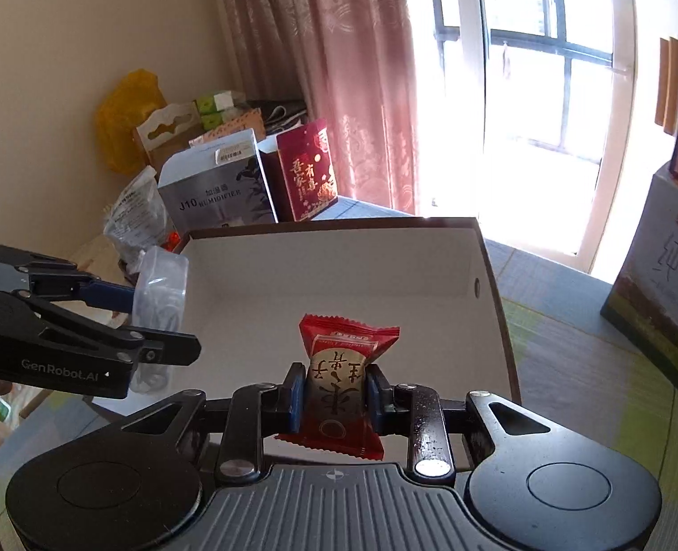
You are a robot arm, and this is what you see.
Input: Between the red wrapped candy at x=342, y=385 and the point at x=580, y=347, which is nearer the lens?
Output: The red wrapped candy at x=342, y=385.
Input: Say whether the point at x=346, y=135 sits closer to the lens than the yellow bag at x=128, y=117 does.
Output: Nope.
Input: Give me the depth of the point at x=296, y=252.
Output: About 0.377 metres.
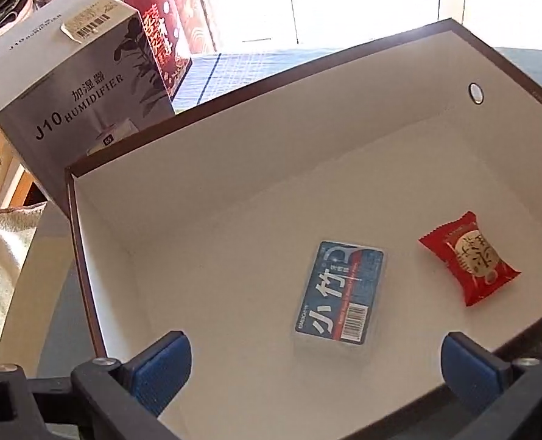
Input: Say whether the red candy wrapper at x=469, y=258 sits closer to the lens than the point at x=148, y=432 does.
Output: Nope.
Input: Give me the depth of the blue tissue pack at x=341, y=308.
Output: About 0.305 metres.
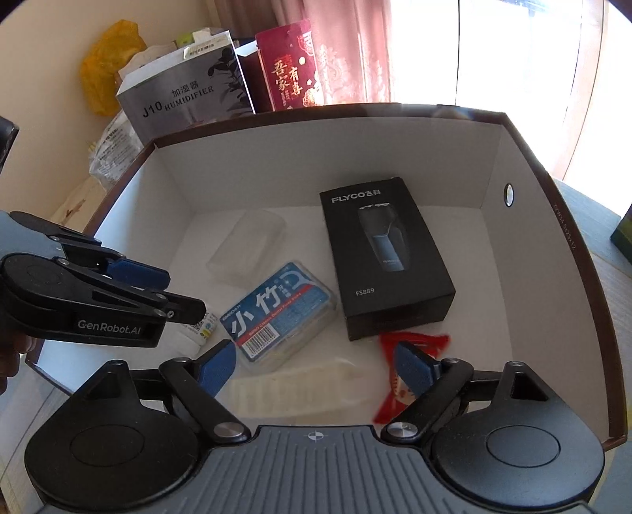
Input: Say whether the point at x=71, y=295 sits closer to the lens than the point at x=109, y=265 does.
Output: Yep.
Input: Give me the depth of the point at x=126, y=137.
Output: About 0.805 metres.
